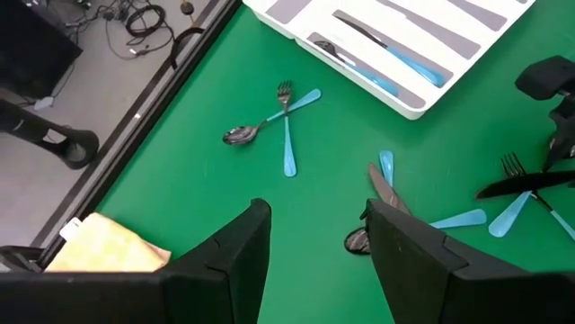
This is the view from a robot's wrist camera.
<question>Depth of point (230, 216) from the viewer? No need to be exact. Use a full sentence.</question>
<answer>The distance from the camera to point (230, 216) comes out to 0.43 meters.</answer>
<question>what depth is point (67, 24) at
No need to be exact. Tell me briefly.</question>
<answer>The distance between the lens and point (67, 24) is 2.22 meters.</answer>
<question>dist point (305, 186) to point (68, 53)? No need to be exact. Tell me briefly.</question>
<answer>Point (305, 186) and point (68, 53) sit about 2.49 meters from each other.</answer>
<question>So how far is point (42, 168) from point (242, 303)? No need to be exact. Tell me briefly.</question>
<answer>The 3D distance between point (42, 168) and point (242, 303) comes to 2.34 meters.</answer>
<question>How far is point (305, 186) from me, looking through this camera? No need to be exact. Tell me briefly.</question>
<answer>The range from the camera to point (305, 186) is 0.41 meters.</answer>
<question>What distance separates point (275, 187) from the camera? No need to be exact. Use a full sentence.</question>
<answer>The estimated depth of point (275, 187) from the camera is 0.43 meters.</answer>
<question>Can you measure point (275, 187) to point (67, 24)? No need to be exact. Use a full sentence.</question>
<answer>The segment joining point (275, 187) and point (67, 24) has a length of 2.71 meters.</answer>
